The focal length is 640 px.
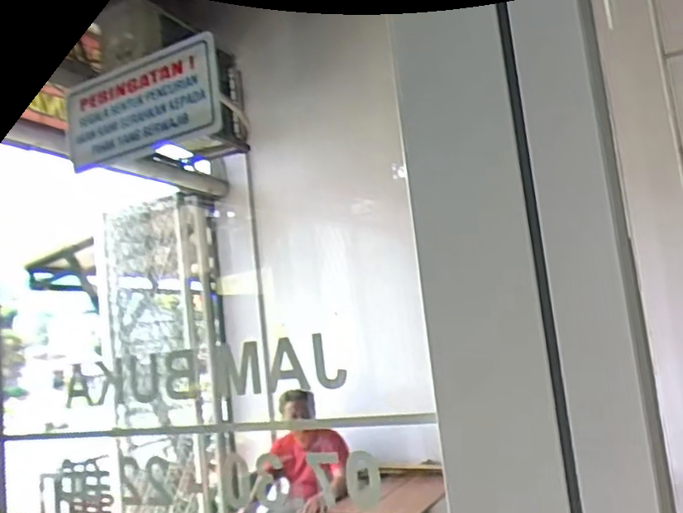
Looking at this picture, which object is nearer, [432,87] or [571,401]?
[571,401]

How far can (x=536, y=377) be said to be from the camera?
425 mm

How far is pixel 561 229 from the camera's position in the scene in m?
0.43

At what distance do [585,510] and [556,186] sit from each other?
8.26 inches

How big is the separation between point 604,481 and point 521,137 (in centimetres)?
23.0

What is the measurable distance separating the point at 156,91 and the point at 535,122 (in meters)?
0.37

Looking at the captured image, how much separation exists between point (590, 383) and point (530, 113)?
0.602 feet

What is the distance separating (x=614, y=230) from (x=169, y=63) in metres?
0.44

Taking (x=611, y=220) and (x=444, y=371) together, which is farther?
(x=444, y=371)

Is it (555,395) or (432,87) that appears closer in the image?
(555,395)

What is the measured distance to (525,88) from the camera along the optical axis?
442mm

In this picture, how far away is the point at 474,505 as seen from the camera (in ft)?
1.45

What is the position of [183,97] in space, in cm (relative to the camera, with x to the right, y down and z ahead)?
(-14.9, -15.0, 60.7)

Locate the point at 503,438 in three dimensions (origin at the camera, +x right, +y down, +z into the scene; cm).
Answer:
(10.9, 12.2, 43.3)

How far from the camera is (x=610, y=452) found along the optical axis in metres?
0.40

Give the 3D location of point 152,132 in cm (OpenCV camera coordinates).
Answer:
(-18.3, -12.0, 62.3)

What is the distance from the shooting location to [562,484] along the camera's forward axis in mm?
417

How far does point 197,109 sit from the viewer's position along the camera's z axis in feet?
1.97

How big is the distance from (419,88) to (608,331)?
21.2 centimetres

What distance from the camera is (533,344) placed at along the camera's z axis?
428mm

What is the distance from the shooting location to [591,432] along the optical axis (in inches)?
16.17
